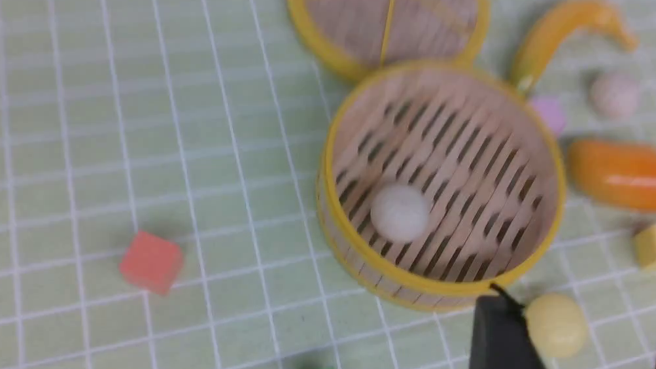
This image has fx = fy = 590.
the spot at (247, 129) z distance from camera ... 58 cm
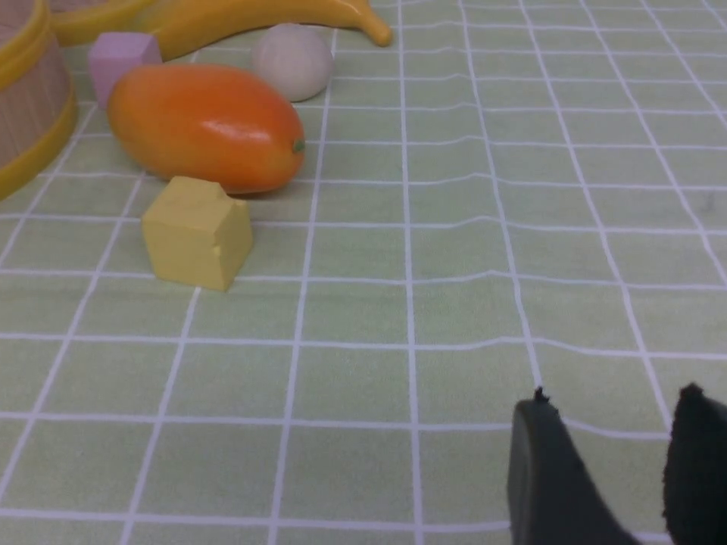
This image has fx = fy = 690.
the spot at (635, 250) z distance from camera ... 32 cm
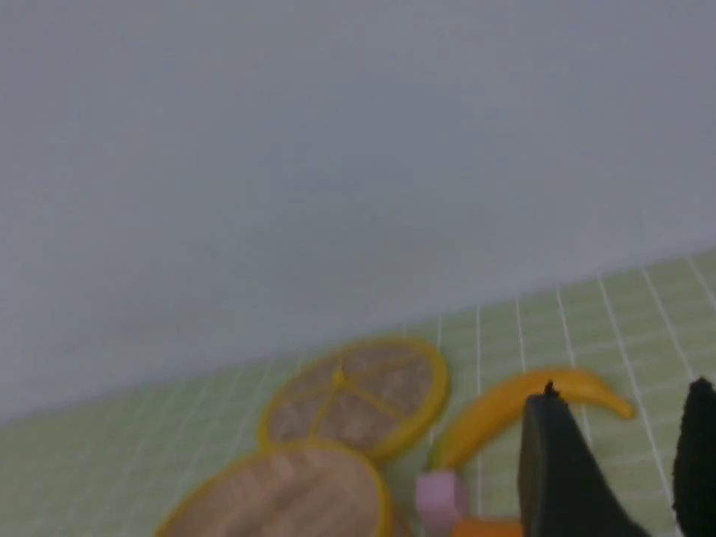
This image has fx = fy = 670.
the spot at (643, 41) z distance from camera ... 65 cm
